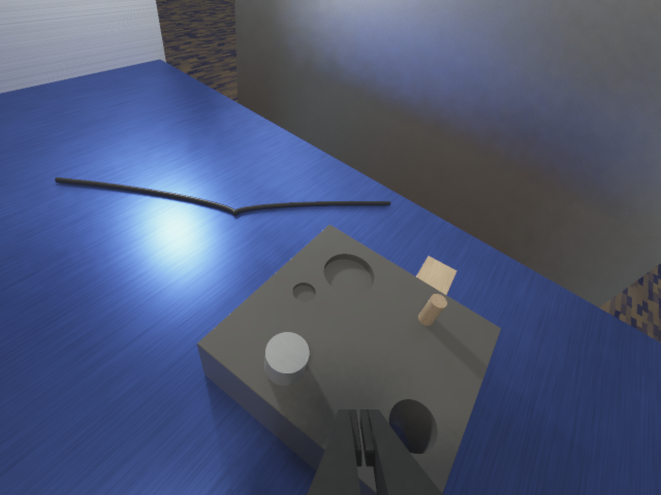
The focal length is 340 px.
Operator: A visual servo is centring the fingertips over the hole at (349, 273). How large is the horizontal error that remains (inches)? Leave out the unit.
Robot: 7.1
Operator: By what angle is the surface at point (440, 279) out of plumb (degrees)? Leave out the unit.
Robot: 90
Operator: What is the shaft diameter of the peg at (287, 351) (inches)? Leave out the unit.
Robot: 1.2
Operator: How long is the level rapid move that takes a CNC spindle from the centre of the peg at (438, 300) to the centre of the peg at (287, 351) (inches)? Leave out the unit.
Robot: 5.3
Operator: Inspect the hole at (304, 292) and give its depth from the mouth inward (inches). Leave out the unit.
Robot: 0.2
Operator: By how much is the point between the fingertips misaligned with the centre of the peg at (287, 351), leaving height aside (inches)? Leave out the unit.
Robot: 3.2
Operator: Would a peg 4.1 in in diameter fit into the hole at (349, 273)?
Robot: no
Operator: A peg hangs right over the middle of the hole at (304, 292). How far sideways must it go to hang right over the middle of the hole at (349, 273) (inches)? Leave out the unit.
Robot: 2.0
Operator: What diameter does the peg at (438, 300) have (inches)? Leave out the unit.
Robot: 0.6
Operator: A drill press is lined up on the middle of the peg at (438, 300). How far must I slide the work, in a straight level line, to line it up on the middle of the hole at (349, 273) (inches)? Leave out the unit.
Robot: 3.3
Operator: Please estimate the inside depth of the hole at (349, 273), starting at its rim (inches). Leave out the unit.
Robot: 0.4
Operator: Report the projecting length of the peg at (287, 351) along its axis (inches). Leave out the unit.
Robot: 0.9
